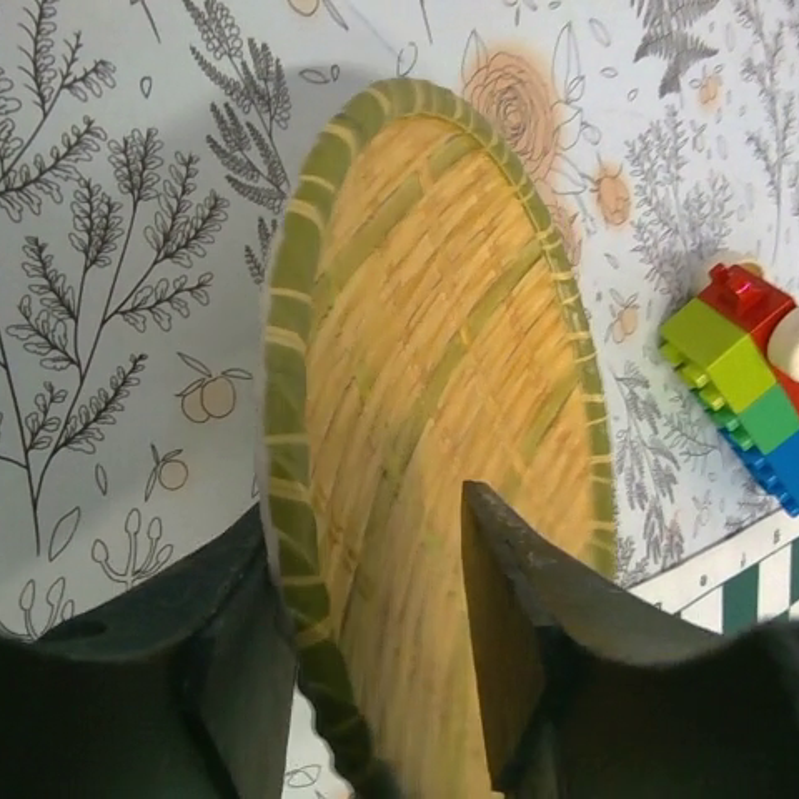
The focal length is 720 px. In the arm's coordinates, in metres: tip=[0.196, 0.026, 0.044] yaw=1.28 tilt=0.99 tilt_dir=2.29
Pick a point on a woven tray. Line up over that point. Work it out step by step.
Woven tray: pixel (433, 378)
Where the gripper would land: (288, 470)
Error right in the image: about 0.017 m
Error up in the image: about 0.024 m
Image right, in the arm's axes = (cos(yaw), sin(yaw)) = (cos(1.28), sin(1.28)) = (0.287, 0.958)
Image up, in the arm's axes = (-sin(yaw), cos(yaw)) = (-0.958, 0.287)
Move = error right * image right + error up * image up = 0.017 * (0.287, 0.958) + 0.024 * (-0.958, 0.287) = (-0.018, 0.023) m
Target = tip + move = (0.196, 0.026) + (-0.018, 0.023) = (0.178, 0.049) m
Distance to move = sqrt((-0.018)^2 + 0.023^2) = 0.029 m
Lined up before moving (within 0.02 m)? 0.029 >= 0.02, so no
